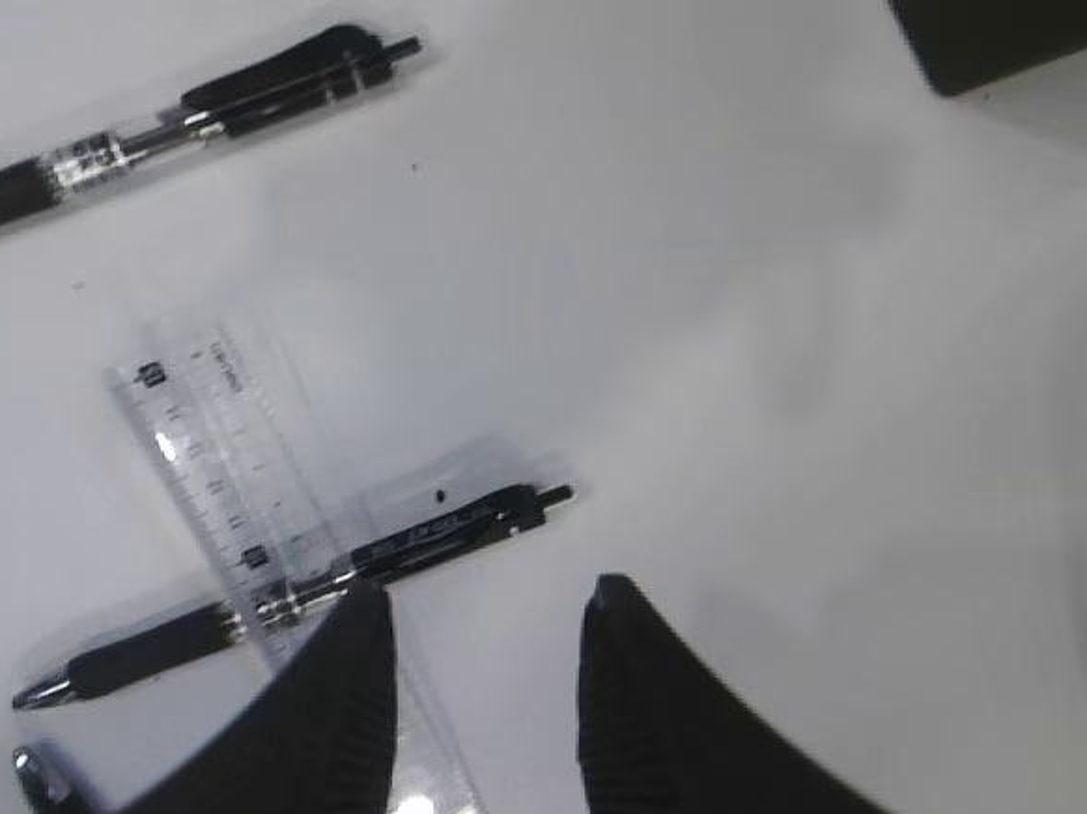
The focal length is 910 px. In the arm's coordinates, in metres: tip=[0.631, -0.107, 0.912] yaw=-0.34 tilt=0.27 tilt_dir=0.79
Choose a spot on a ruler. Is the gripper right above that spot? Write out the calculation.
Ruler: pixel (219, 458)
Where the gripper would land: (421, 429)
Gap right in the image ≈ -0.048 m
Gap up in the image ≈ -0.002 m
Image right, in the arm's axes = (cos(yaw), sin(yaw)) = (cos(-0.34), sin(-0.34)) = (0.943, -0.333)
Image up, in the arm's axes = (-sin(yaw), cos(yaw)) = (0.333, 0.943)
Move = gap right × image right + gap up × image up = -0.048 × (0.943, -0.333) + (-0.002) × (0.333, 0.943) = (-0.046, 0.014) m
Goal = tip + move = (0.631, -0.107) + (-0.046, 0.014) = (0.585, -0.093) m
Distance to move = √((-0.046)² + 0.014²) = 0.048 m
Lined up (within 0.02 m)? 0.048 ≥ 0.02, so no
